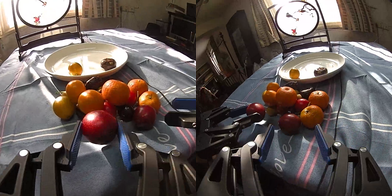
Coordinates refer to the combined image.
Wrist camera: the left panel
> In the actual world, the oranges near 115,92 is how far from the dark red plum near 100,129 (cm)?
7.4 centimetres
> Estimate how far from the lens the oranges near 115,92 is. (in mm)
166 millimetres
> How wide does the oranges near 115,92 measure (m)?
0.043 metres
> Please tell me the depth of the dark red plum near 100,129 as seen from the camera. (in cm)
10.6 centimetres
